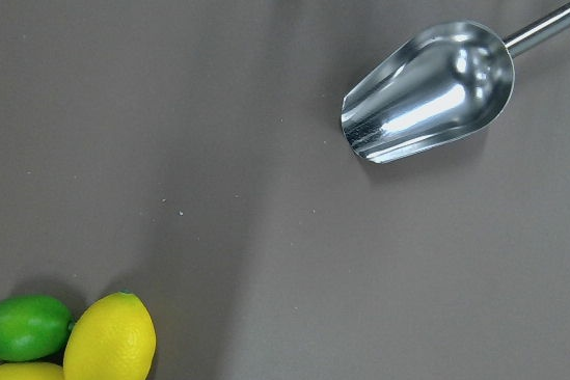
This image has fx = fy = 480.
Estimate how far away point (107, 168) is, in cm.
43.0
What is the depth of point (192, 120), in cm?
43.4
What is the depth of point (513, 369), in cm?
42.4
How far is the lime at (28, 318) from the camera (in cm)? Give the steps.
Physical span ≈ 5.1 cm
Endpoints: (28, 295), (28, 360)
Apparent span = 360 - 295 = 65 px
Depth = focal length · physical span / apparent span = 480 · 5.1 / 65 = 37.7 cm
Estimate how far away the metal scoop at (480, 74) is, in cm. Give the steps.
Physical span ≈ 8.7 cm
Endpoints: (462, 22), (495, 118)
Apparent span = √((495 - 462)² + (118 - 22)²) = 102 px
Depth = focal length · physical span / apparent span = 480 · 8.7 / 102 = 40.9 cm
